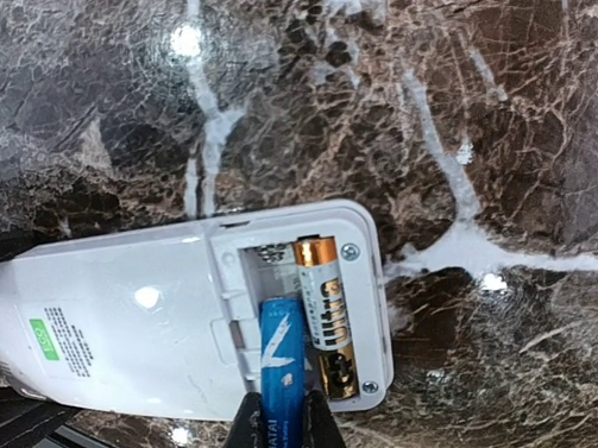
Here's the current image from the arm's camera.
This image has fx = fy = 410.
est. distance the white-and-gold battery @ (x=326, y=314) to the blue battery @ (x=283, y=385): 1.9 centimetres.
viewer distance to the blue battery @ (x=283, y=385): 8.6 centimetres.
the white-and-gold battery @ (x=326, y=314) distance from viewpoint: 8.8 centimetres.
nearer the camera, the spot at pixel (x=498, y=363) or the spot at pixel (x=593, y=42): The spot at pixel (x=593, y=42).
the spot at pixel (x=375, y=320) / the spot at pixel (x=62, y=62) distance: 11.2 centimetres.
